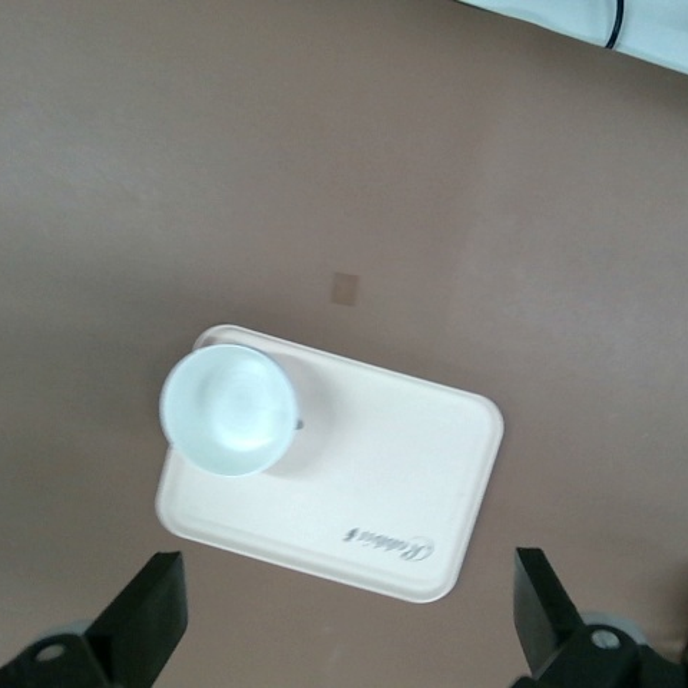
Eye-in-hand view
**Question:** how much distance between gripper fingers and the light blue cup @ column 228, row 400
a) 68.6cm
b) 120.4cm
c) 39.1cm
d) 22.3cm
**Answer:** c

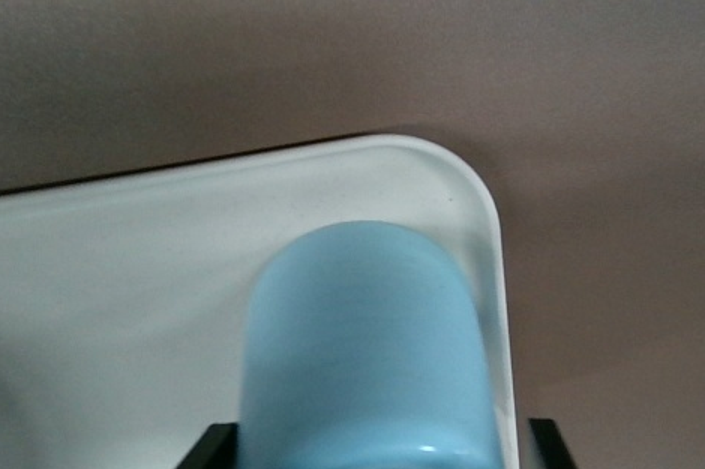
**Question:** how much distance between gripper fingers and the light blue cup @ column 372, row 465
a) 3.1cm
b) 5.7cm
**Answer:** b

